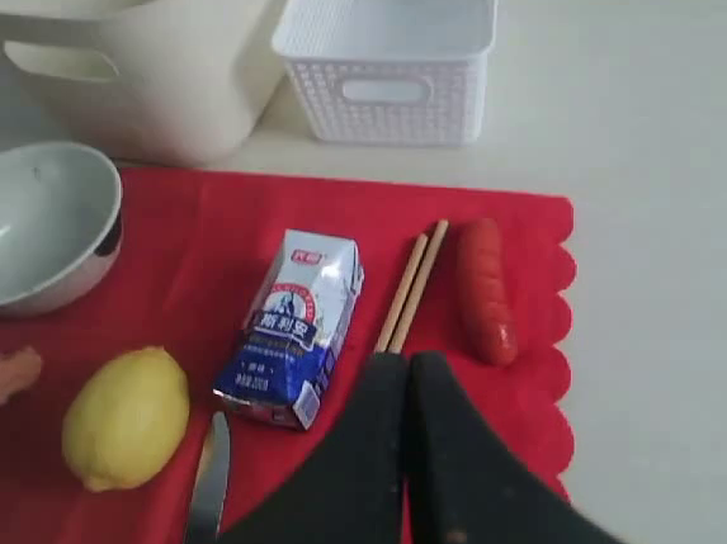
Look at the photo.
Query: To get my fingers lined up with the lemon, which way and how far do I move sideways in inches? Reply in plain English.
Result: It's 5.2 inches left.
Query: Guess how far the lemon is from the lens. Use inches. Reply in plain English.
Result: Maybe 12.0 inches.
